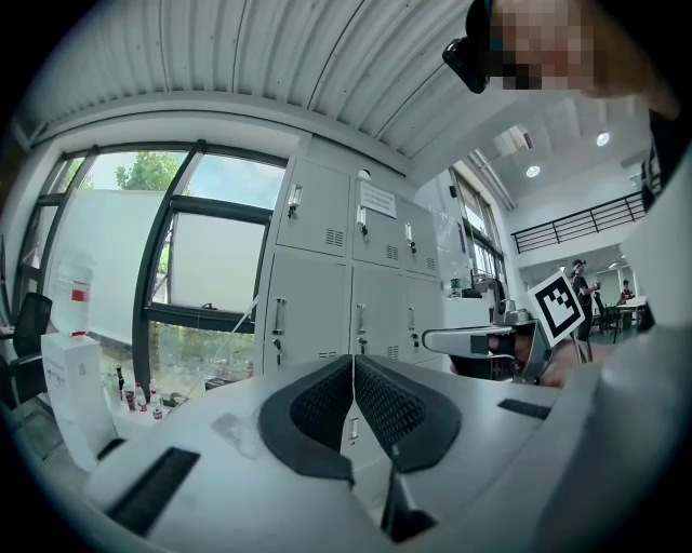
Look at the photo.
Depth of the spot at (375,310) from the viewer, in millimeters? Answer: 639 millimeters
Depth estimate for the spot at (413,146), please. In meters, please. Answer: 1.473 meters
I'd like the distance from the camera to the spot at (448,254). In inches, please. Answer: 39.6 inches
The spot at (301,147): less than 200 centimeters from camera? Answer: yes
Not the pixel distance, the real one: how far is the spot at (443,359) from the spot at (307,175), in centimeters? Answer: 115.3 centimeters
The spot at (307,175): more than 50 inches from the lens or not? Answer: no
